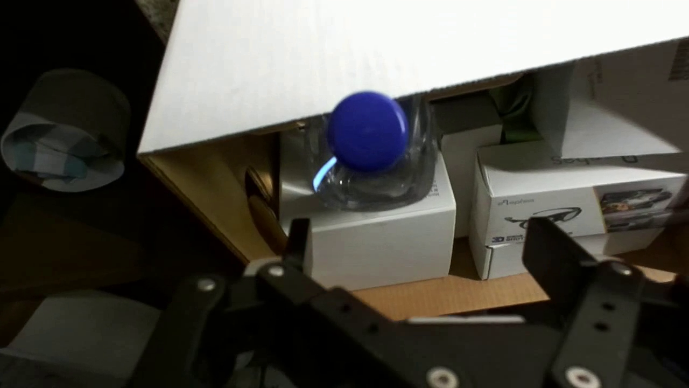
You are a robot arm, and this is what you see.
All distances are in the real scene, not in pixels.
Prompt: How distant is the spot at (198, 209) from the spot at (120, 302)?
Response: about 84.9 inches

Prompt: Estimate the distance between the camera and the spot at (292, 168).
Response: about 13.8 inches

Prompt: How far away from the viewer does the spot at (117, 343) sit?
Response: about 80.0 inches

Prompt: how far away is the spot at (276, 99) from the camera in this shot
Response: about 6.9 inches

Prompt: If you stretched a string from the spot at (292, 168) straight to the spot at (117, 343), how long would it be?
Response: about 85.5 inches

